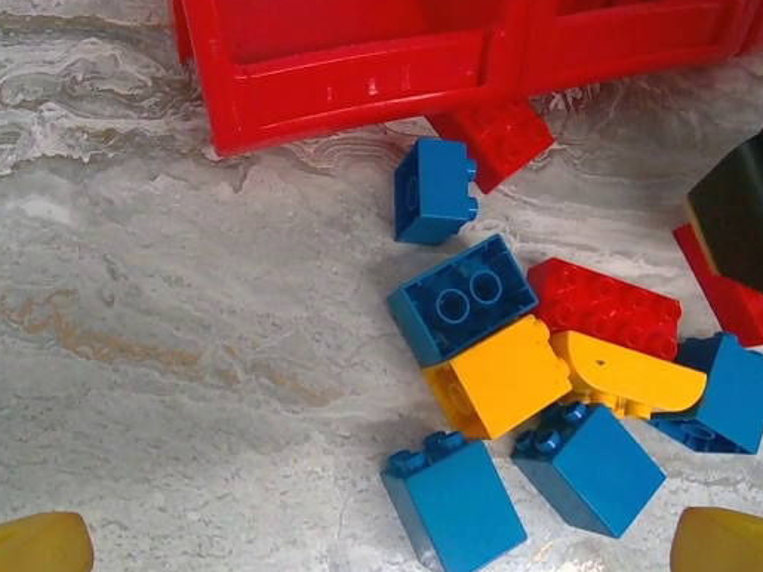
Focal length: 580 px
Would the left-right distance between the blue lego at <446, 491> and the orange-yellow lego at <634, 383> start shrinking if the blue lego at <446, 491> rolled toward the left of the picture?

no

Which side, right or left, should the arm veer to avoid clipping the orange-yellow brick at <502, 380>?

left

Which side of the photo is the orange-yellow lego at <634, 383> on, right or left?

right

